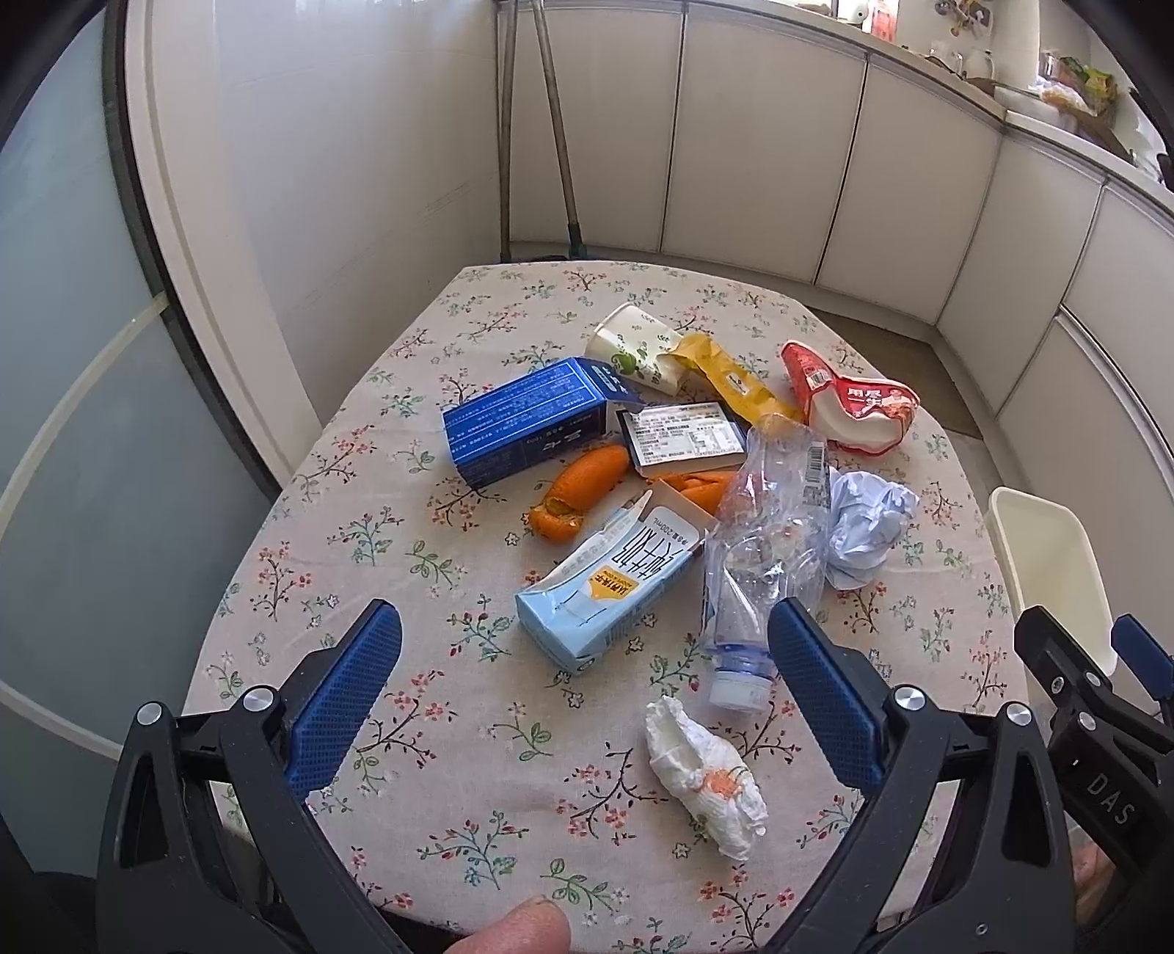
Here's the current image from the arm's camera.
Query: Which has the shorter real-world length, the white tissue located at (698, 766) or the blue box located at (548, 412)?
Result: the white tissue
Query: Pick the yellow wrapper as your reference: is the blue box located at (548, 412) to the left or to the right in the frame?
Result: left
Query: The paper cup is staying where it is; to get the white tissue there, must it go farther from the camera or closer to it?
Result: farther
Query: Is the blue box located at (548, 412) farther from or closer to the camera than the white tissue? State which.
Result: farther
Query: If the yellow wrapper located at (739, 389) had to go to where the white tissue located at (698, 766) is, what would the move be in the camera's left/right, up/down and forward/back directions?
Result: left by 80 millimeters, then down by 218 millimeters, then back by 194 millimeters
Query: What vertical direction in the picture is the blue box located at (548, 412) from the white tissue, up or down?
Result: up
